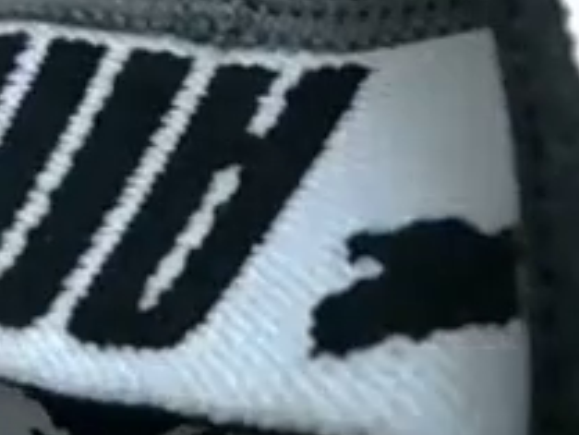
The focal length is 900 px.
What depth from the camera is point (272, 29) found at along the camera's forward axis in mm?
76

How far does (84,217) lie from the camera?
7.6 cm

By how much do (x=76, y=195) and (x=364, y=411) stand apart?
0.031 m

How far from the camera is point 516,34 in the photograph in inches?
2.35

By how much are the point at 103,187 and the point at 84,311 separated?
1.0 cm

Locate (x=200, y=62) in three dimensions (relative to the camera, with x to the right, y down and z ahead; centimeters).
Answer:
(-0.7, -1.3, 7.7)

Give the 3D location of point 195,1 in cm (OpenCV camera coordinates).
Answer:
(-0.8, -1.9, 8.1)

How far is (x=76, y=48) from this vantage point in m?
0.083

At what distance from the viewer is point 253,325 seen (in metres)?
0.066

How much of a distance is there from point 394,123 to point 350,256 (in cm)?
1.1

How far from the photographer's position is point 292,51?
7.4 cm

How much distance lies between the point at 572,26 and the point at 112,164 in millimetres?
39

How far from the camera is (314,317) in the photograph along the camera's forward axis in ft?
0.213

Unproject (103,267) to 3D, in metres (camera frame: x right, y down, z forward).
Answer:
(-0.014, 0.004, 0.073)

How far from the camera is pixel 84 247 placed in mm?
75

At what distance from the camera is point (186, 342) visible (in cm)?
6.8
